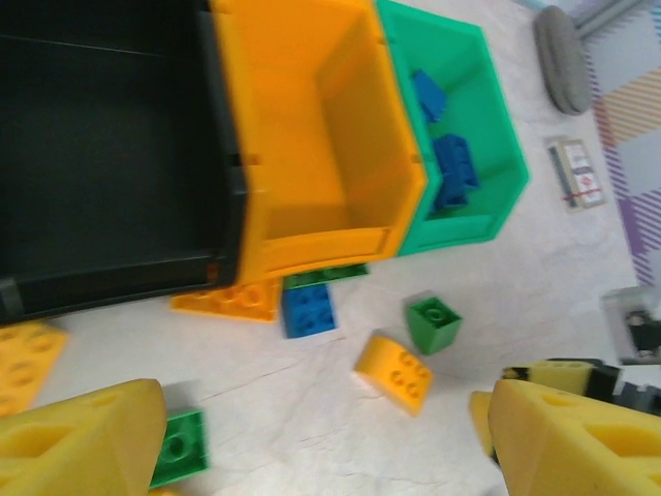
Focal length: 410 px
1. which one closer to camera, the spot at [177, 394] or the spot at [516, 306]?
The spot at [177, 394] is in front.
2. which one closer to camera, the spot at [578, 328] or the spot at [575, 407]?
The spot at [575, 407] is in front.
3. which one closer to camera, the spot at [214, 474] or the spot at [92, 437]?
The spot at [92, 437] is in front.
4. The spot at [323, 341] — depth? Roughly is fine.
Approximately 0.29m.
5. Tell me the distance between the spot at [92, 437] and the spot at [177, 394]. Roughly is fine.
Approximately 0.19m.
